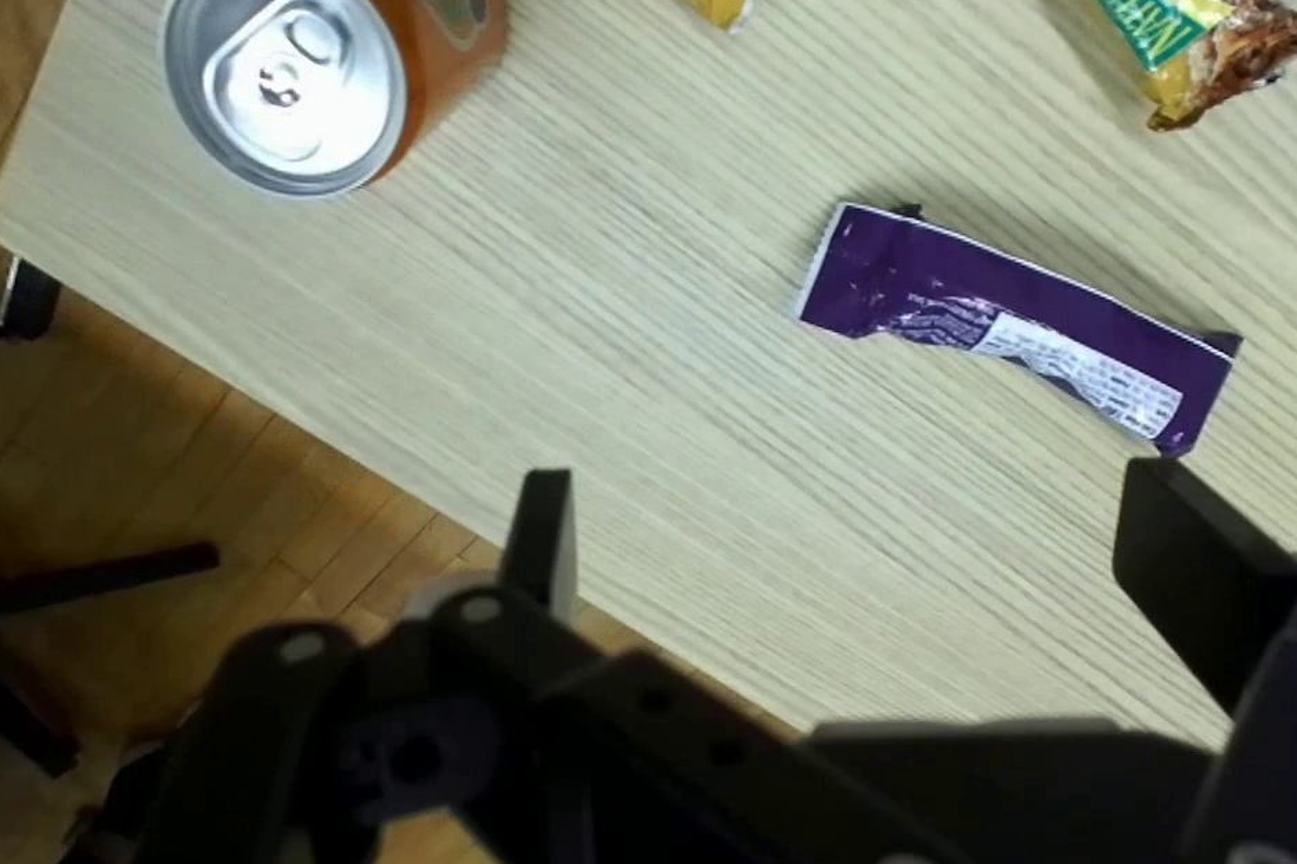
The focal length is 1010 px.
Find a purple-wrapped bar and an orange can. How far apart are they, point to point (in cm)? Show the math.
Purple-wrapped bar: pixel (908, 281), depth: about 31.5 cm
Orange can: pixel (337, 18), depth: about 20.8 cm
Offset across the image: about 15.0 cm
Depth offset = 31.5 - 20.8 = 10.7 cm
Straight-line distance = sqrt(offset across the image^2 + depth offset^2) = sqrt(15.0^2 + 10.7^2) = 18.4 cm
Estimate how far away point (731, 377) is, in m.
0.356
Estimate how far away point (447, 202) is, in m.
0.337
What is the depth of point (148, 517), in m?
1.322
